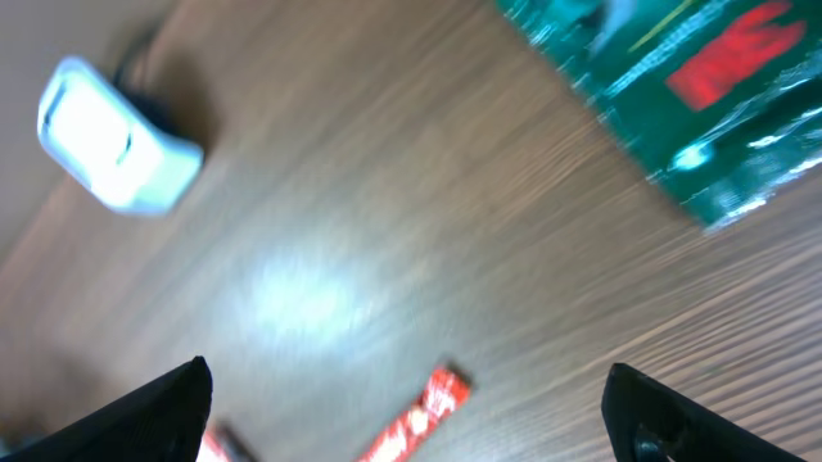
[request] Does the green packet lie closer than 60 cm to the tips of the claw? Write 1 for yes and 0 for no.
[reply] 1
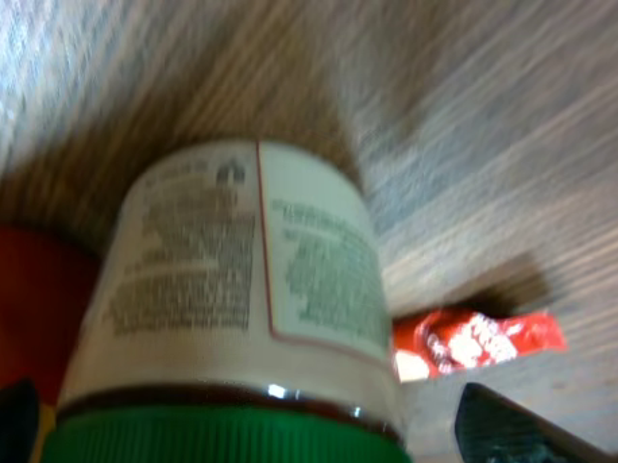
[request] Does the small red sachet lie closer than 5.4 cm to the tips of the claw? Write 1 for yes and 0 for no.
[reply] 0
